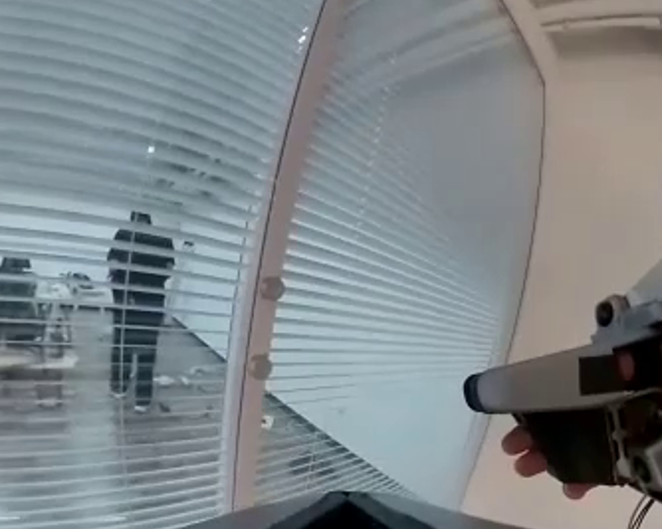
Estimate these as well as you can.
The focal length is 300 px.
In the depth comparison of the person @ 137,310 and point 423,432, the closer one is the person @ 137,310.
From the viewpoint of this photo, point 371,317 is 56.8 cm away.
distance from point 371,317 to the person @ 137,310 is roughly 39.9 cm
